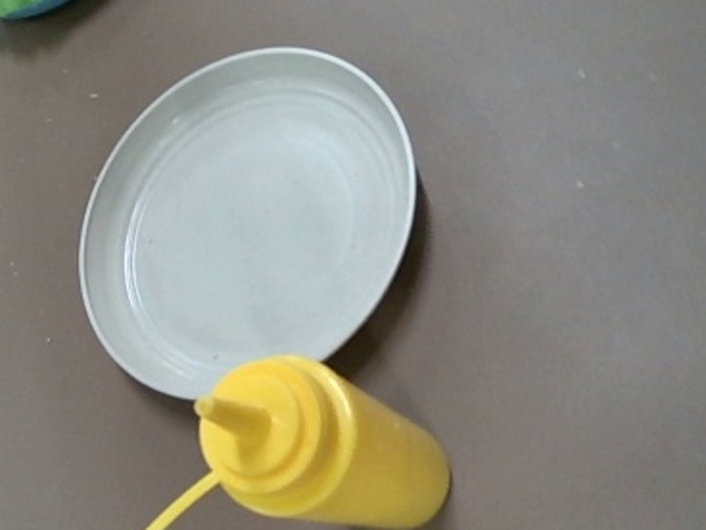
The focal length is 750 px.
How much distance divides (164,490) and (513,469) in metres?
0.176

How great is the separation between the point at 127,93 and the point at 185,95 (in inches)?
2.91

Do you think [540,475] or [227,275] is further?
[227,275]

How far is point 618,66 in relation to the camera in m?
0.372

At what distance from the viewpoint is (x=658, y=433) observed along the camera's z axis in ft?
1.017

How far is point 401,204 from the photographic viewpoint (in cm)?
35.8

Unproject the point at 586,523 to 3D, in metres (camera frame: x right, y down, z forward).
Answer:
(0.092, 0.104, 0.307)

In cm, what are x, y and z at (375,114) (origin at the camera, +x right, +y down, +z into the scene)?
(1.0, -7.6, 38.6)

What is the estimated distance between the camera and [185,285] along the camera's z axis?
40.5cm

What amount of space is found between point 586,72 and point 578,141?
1.46 inches

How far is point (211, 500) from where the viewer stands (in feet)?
1.192

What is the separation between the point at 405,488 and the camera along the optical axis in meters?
0.273

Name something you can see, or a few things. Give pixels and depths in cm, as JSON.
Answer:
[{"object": "yellow bottle", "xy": [329, 450], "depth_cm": 21.0}]

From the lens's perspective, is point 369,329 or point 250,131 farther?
point 250,131

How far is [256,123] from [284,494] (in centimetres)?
26.3

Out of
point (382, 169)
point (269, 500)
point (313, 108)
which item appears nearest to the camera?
point (269, 500)

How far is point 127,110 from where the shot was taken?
477 millimetres

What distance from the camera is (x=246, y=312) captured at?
1.268ft
